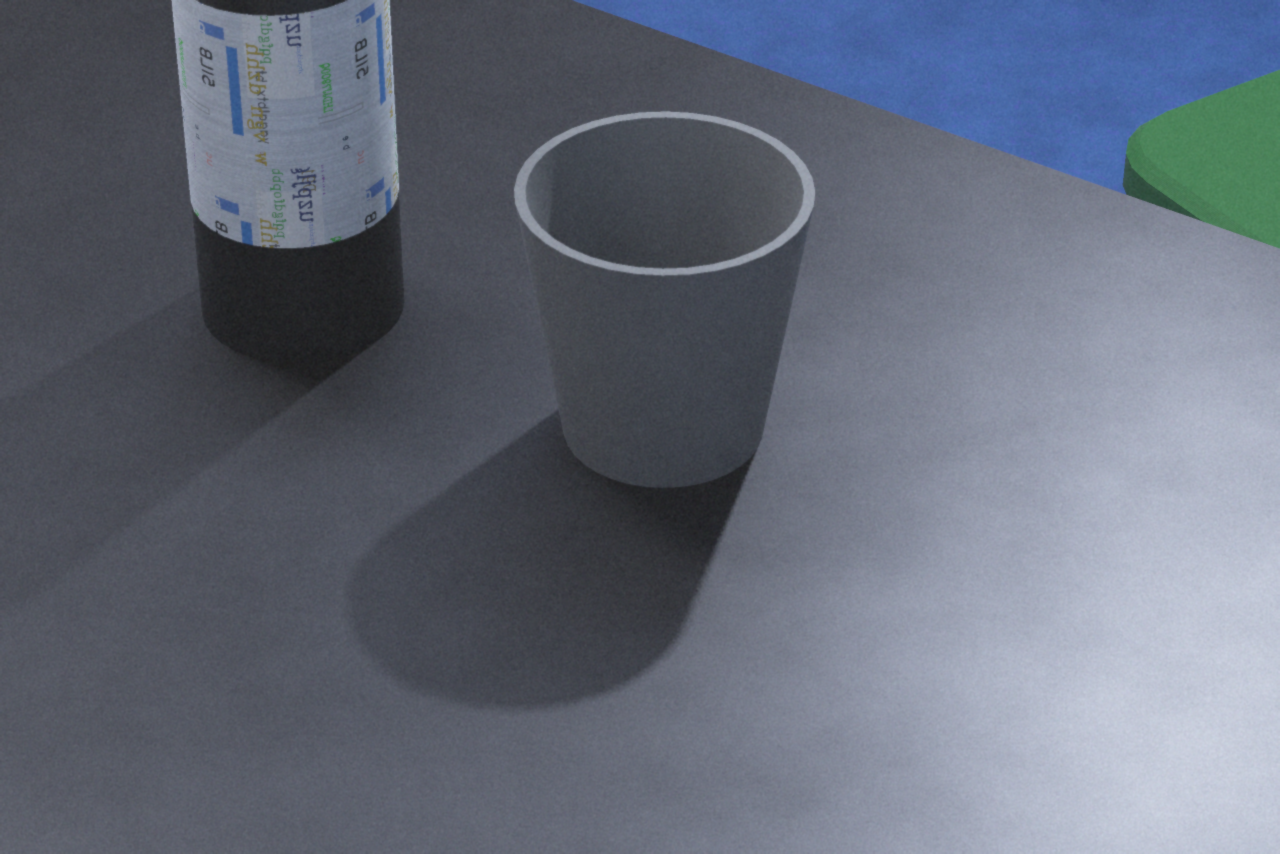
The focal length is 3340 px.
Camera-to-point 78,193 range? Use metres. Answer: 1.041 m
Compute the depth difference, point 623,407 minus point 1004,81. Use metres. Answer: -1.615 m
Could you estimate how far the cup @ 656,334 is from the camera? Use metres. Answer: 0.880 m
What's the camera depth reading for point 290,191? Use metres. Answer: 0.933 m
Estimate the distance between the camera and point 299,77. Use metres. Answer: 0.912 m
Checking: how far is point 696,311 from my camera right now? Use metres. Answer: 0.875 m
